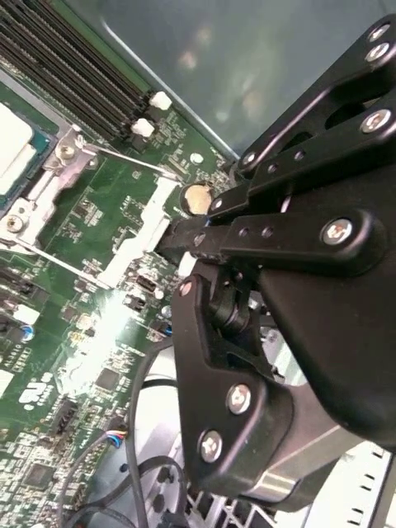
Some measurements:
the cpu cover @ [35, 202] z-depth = 6.4 in
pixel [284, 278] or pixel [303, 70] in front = pixel [284, 278]
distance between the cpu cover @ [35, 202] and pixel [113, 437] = 5.0 in
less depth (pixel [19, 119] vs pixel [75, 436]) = pixel [19, 119]
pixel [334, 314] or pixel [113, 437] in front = pixel [334, 314]
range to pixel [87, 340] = 7.2 in
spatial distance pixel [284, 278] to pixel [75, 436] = 6.4 in
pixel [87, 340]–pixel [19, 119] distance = 4.6 in
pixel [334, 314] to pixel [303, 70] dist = 10.4 in
